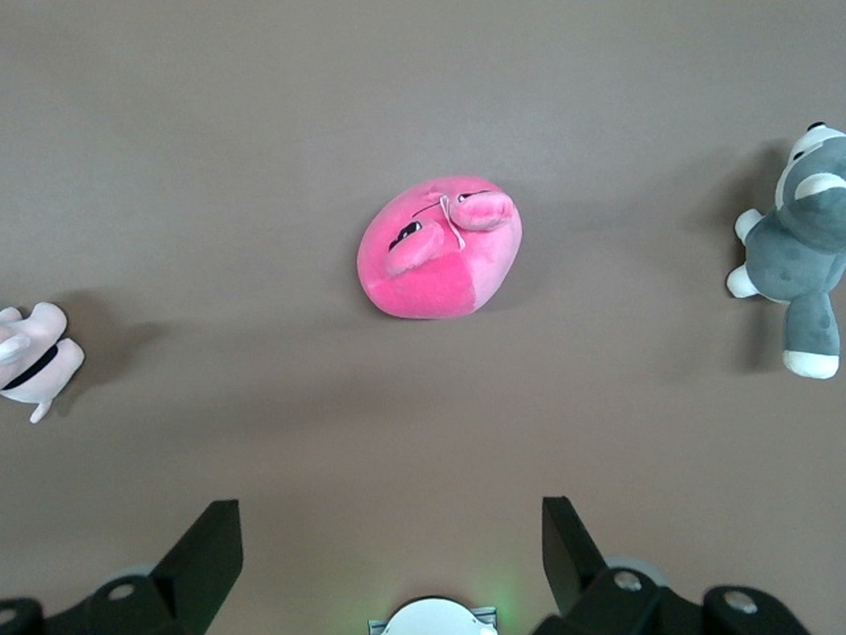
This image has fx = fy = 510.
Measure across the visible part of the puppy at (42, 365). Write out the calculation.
Physical size ≈ 14.5 cm
Edges: (42, 303), (42, 418)
Apparent size = 418 - 303 = 115 px
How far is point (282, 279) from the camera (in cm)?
64.0
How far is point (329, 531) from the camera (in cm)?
70.3
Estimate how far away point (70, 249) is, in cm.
62.4
